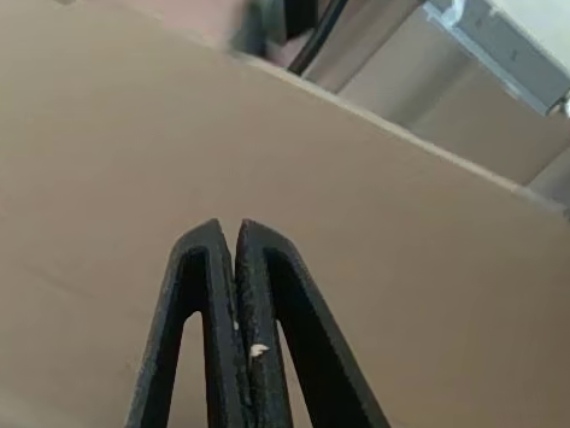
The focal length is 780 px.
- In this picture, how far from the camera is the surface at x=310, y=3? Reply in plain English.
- Roughly 1.29m.
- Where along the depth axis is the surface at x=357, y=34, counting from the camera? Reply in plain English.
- About 1.24m from the camera.
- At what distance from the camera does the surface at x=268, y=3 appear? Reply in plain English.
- Its depth is about 1.30m.
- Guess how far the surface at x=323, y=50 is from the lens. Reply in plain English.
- The depth is 1.28m.
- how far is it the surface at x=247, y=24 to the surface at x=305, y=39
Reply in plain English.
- Estimated: 0.10m.
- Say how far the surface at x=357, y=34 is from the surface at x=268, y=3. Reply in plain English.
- The distance is about 0.16m.
